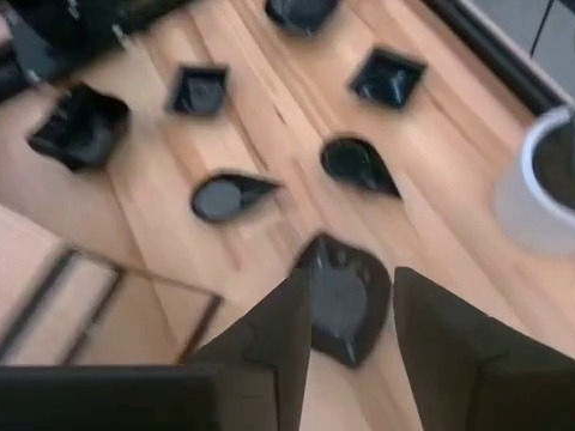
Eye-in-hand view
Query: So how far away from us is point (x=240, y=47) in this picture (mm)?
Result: Around 446 mm
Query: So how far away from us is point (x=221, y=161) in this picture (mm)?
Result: Around 399 mm
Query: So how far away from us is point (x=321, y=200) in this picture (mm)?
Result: Around 363 mm
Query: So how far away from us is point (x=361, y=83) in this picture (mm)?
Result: Around 385 mm
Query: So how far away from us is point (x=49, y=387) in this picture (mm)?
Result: Around 36 mm
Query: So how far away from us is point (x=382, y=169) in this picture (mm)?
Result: Around 346 mm
